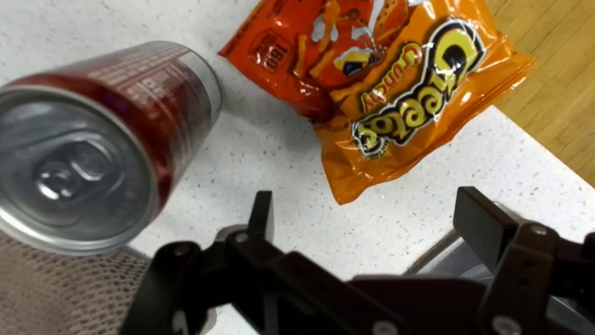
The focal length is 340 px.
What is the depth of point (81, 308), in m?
0.189
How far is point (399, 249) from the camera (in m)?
0.243
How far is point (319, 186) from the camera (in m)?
0.219
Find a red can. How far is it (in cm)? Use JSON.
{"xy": [108, 117], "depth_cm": 9.1}
